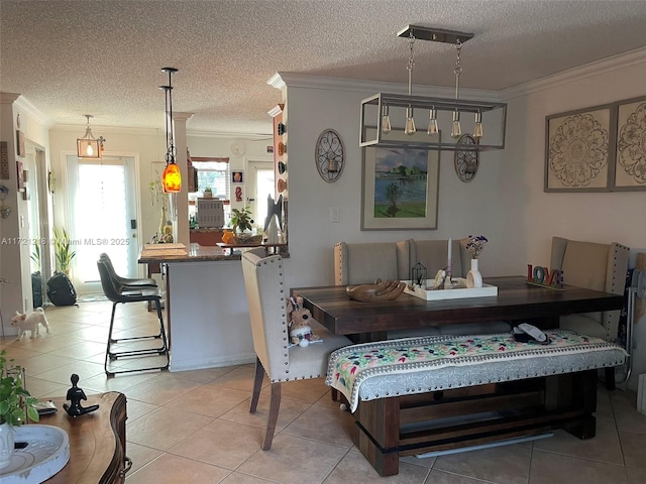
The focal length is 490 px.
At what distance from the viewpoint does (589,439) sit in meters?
2.67

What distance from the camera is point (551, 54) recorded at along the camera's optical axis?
323cm

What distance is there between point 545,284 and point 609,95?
1.43 metres

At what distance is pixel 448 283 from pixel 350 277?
813mm

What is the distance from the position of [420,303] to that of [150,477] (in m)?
1.62

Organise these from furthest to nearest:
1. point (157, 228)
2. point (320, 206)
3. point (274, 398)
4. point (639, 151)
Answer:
point (157, 228) > point (320, 206) > point (639, 151) > point (274, 398)

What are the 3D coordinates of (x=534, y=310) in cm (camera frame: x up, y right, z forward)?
(-37, 115, 265)

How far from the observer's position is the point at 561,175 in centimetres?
380

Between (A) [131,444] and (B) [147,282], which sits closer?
(A) [131,444]

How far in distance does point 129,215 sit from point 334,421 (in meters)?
5.06

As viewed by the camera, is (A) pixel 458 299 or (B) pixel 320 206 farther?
(B) pixel 320 206

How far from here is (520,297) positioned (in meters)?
2.82

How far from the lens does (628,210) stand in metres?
3.31

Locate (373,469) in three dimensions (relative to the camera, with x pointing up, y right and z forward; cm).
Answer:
(-112, 25, 240)

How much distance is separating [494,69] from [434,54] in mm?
636

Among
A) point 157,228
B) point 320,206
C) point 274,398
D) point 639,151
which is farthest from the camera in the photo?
point 157,228

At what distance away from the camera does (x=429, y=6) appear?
2398 millimetres

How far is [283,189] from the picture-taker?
4.04m

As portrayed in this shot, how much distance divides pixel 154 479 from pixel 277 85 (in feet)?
9.57

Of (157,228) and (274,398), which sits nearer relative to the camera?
(274,398)

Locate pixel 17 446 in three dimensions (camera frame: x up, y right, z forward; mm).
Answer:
(-610, -911, 1454)

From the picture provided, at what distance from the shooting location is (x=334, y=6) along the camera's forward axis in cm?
239

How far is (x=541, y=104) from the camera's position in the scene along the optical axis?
3973 millimetres
